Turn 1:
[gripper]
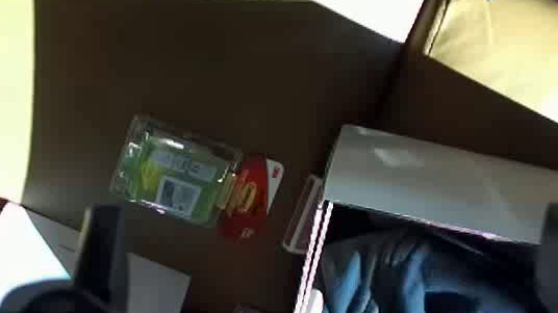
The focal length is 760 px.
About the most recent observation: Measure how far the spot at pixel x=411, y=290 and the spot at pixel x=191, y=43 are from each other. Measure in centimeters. 34.7 cm
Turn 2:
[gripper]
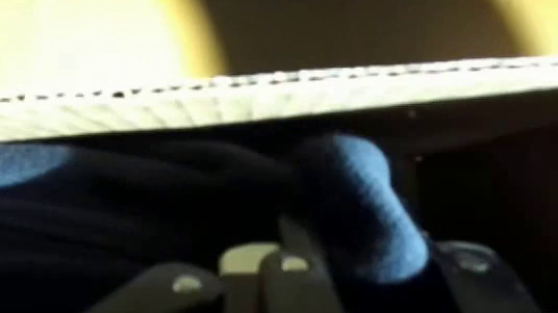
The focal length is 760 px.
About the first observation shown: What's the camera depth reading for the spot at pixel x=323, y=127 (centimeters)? 85.2 cm
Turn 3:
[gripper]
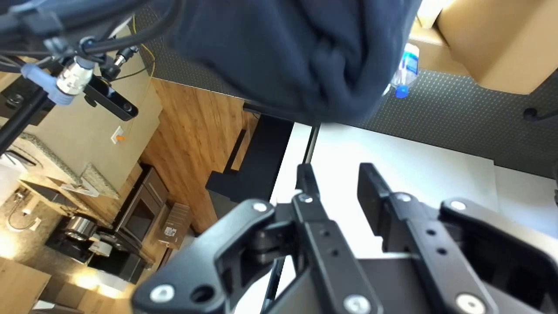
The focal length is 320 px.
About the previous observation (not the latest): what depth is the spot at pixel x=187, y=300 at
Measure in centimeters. 11.4 cm
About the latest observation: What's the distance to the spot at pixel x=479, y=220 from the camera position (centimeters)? 11.3 cm
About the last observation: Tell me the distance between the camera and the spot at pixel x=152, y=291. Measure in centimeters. 8.1 cm
